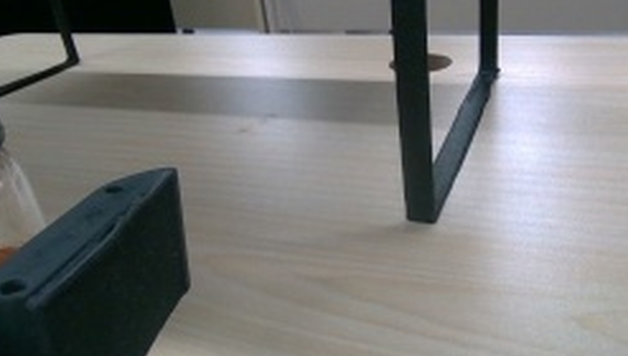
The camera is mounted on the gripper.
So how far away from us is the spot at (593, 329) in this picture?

Approx. 19 cm.

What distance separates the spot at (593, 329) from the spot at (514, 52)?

Approx. 36 cm.

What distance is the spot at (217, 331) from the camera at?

Approx. 22 cm.

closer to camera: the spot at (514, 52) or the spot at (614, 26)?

The spot at (514, 52).

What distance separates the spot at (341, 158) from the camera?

Approx. 35 cm.

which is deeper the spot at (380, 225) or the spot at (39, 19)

The spot at (39, 19).

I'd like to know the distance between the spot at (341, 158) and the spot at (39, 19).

Approx. 129 cm.

